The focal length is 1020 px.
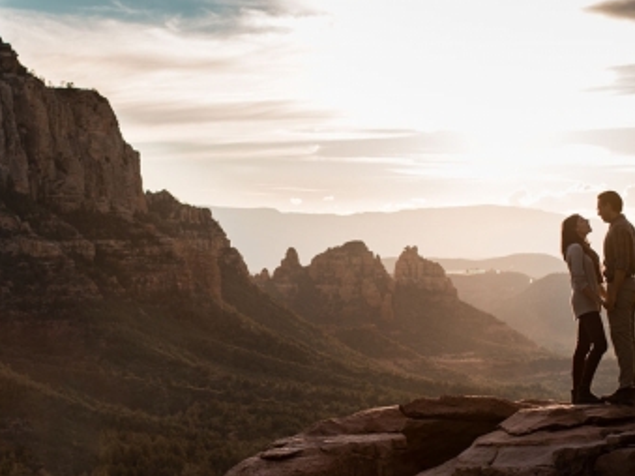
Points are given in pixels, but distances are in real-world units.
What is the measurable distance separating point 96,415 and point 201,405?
669 cm

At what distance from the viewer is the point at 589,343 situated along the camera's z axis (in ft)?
56.7

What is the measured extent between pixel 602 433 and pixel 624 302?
225 centimetres

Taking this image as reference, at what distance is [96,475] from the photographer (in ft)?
154

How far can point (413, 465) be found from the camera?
60.8 ft

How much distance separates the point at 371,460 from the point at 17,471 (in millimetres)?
32339

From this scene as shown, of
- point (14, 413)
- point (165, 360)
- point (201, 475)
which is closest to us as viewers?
point (201, 475)

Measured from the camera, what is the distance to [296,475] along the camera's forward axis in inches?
683

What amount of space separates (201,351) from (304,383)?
9136mm

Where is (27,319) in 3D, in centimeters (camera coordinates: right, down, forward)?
(-1969, 553, 6832)

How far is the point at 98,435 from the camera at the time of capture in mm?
53756

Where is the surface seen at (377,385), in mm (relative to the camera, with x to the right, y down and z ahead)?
(4417, 10913, 75786)

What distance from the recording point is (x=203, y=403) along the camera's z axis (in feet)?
200

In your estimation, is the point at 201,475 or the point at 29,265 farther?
the point at 29,265

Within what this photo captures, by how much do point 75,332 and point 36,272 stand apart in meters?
5.85

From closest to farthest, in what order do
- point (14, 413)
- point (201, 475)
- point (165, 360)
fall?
point (201, 475) → point (14, 413) → point (165, 360)

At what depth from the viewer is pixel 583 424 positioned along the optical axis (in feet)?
54.3

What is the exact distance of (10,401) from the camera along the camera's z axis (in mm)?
56567

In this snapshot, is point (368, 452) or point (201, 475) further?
point (201, 475)

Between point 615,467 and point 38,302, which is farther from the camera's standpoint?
point 38,302

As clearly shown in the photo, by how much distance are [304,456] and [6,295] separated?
5508 centimetres

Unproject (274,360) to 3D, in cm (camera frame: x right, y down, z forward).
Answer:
(-319, 904, 7492)

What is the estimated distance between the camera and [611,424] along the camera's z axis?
1642 cm
